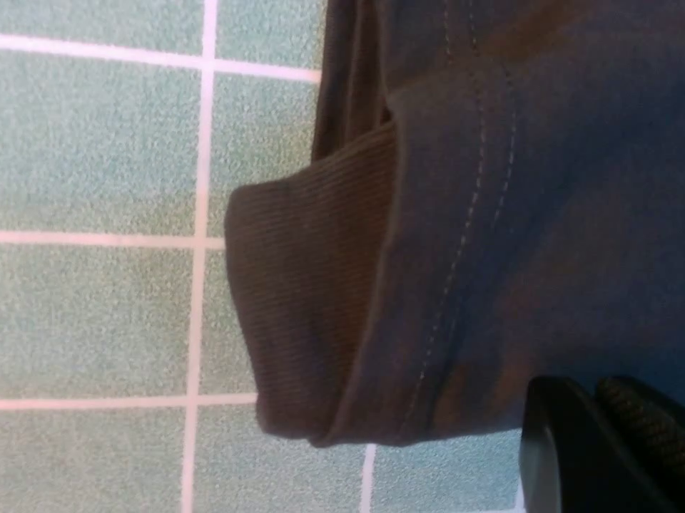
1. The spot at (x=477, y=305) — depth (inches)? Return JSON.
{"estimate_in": 5.0}
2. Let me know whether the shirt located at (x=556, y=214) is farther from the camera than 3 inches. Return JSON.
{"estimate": true}
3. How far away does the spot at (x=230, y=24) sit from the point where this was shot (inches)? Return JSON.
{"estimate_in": 5.3}
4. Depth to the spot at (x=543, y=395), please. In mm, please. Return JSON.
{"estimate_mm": 108}
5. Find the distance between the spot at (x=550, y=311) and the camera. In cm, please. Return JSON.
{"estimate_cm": 12.9}
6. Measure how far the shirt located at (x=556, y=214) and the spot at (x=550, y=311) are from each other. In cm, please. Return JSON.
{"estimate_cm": 2.0}
